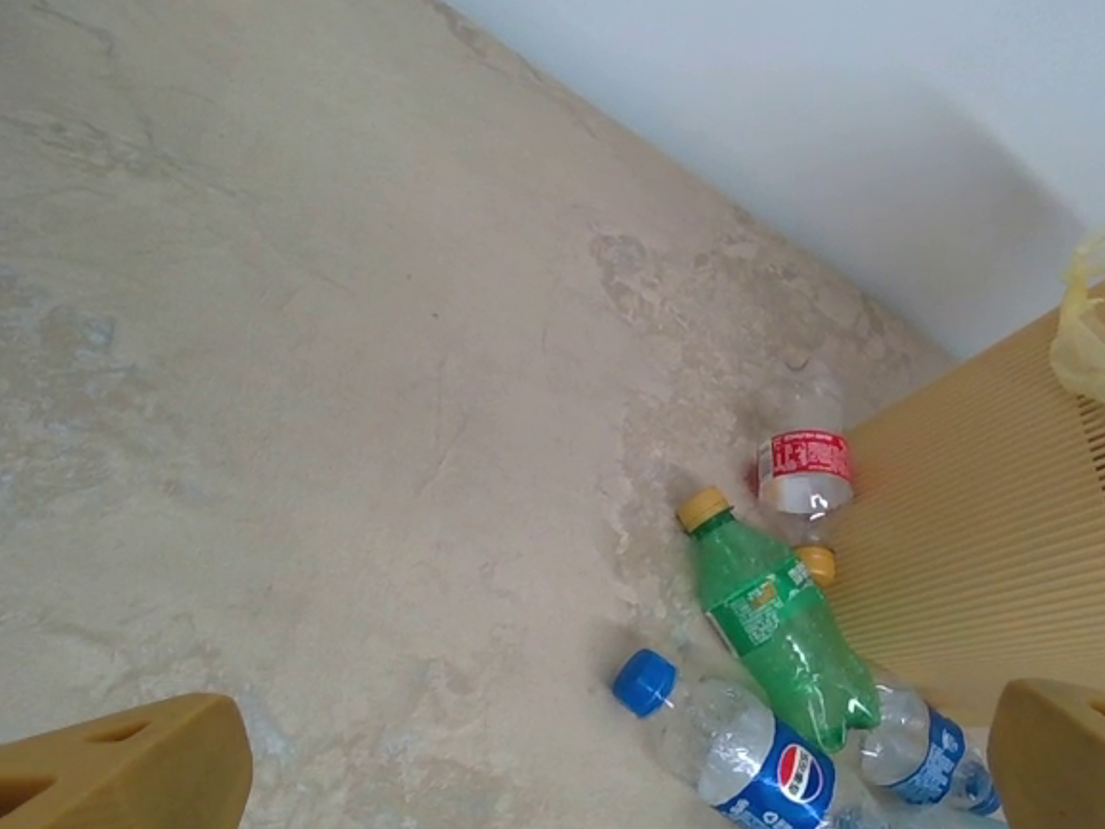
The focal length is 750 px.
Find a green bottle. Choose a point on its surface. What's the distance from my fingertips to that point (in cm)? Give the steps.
Where the fingertips would meet: at (611, 719), depth: about 9.4 cm
Green bottle: at (759, 596), depth: about 41.6 cm
Forward = object depth - fingertip depth = 41.6 - 9.4 = 32.2 cm
Right of the fingertips: about 8.5 cm
Down from the fingertips: about 4.9 cm
Total distance = sqrt(forward^2 + right^2 + down^2) = sqrt(32.2^2 + 8.5^2 + 4.9^2) = 33.7 cm
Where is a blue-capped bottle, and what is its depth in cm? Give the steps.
Position in the image: (797, 801)
Edge pixels: (719, 813), (785, 726)
Apparent size = sqrt((785 - 719)^2 + (813 - 726)^2) = 109 px
True size: about 5.3 cm
Depth = focal length * true size / apparent size = 750 * 5.3 / 109 = 36.5 cm
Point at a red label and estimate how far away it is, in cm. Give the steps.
Position in the image: (807, 450)
Edge pixels: (772, 453), (847, 455)
Apparent size = sqrt((847 - 772)^2 + (455 - 453)^2) = 75 px
True size: about 4.8 cm
Depth = focal length * true size / apparent size = 750 * 4.8 / 75 = 48.0 cm
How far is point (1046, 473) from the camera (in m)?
0.385
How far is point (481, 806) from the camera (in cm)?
32.4
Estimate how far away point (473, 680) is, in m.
0.344
